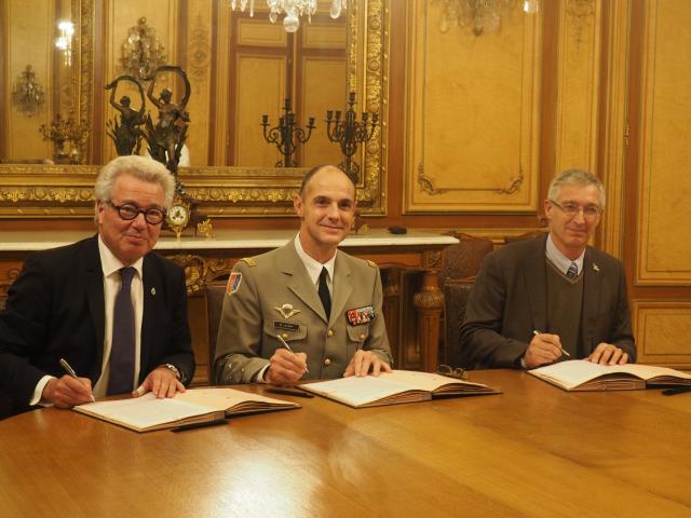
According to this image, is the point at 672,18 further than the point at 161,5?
Yes

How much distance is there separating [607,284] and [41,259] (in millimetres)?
1697

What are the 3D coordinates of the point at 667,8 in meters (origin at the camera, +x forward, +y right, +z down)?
(5.72, 1.98, -1.54)

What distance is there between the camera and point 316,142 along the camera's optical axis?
16.8 feet

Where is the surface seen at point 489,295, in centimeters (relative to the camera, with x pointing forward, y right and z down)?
(292, 45, 11)

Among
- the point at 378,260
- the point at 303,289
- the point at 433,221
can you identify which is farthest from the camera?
the point at 433,221

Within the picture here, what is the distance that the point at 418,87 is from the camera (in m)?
5.37

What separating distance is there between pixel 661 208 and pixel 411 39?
1921mm

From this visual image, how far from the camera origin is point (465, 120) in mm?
5469

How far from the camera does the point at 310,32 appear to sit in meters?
5.11

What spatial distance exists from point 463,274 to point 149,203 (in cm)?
283

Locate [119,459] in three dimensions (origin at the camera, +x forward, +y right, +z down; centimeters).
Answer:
(160, -39, 34)

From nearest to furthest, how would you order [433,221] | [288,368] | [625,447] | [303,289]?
[625,447], [288,368], [303,289], [433,221]

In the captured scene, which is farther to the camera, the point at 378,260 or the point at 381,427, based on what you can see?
the point at 378,260

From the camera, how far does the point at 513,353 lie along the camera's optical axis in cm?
262

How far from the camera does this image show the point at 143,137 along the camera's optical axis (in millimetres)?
4547

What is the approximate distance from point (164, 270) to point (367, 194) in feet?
9.25

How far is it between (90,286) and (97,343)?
0.47 feet

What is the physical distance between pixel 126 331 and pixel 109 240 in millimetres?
238

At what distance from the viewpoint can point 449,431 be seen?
1.86m

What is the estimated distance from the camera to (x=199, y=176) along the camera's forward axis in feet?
15.7

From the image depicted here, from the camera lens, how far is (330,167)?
2.74m

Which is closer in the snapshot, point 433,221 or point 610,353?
point 610,353
